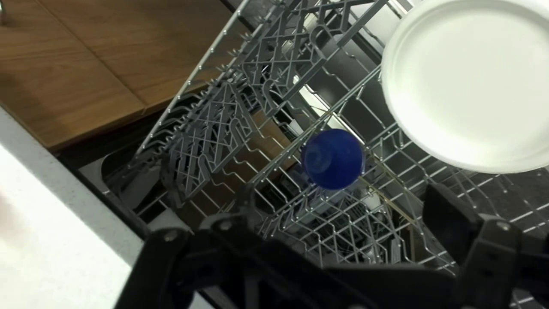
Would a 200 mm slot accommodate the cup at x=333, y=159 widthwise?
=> Yes.
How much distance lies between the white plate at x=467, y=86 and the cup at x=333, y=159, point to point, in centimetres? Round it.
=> About 17 cm.
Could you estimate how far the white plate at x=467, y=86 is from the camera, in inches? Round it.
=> About 12 in.
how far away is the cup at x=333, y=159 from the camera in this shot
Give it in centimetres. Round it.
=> About 41 cm.
